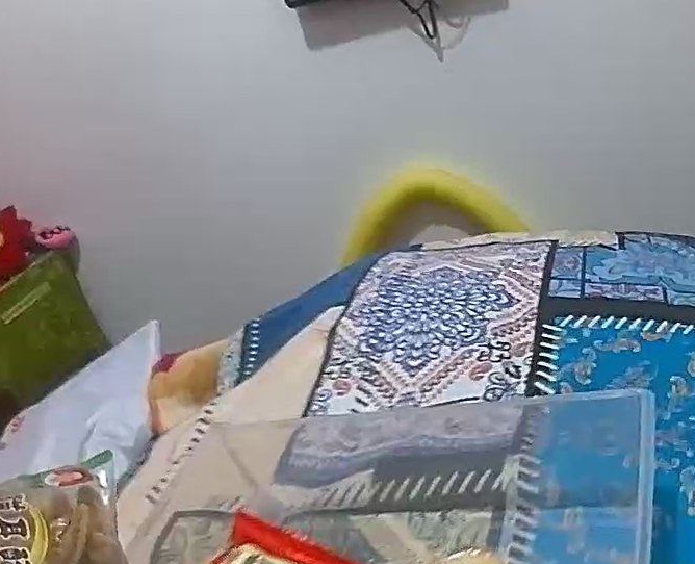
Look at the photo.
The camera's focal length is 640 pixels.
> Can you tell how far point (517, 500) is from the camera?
32.3 centimeters from the camera.
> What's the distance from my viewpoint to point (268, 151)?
Maybe 144.3 centimeters.
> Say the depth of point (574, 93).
Close to 118.4 centimeters.
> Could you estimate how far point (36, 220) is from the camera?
Maybe 172.4 centimeters.
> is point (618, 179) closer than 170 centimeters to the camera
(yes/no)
Yes
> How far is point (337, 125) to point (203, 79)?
33.7 centimeters or so.
